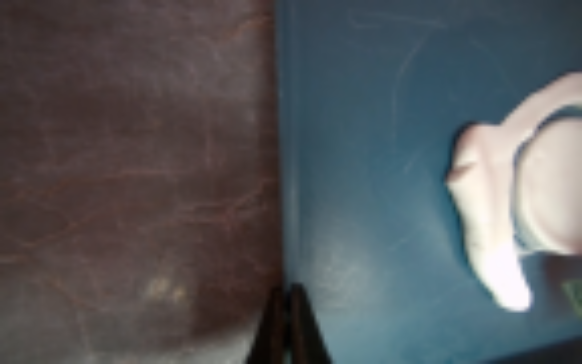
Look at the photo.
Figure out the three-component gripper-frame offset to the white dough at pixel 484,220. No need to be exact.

It needs 10 centimetres to the right, 2 centimetres up and 2 centimetres forward.

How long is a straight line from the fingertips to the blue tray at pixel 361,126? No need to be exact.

The blue tray at pixel 361,126 is 8 centimetres away.

